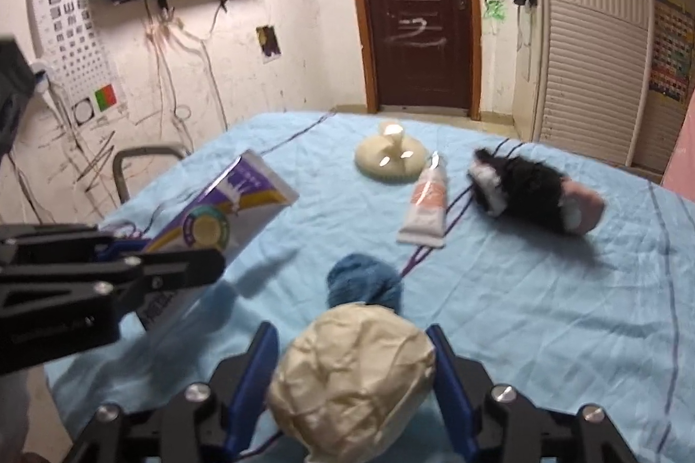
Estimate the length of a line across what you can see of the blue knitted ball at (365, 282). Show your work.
Real size: about 3.3 cm
Opposite edges: (326, 279), (403, 285)
Size in pixels = sqrt((403 - 326)^2 + (285 - 279)^2) = 77 px
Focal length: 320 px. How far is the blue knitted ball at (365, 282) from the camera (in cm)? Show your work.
Depth = focal length * real size / size in pixels = 320 * 3.3 / 77 = 13.7 cm
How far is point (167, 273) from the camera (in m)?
0.116
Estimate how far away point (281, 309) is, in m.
0.160
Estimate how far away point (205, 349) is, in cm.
14.6
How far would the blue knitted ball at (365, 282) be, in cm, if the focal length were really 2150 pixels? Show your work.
Depth = focal length * real size / size in pixels = 2150 * 3.3 / 77 = 92.1 cm
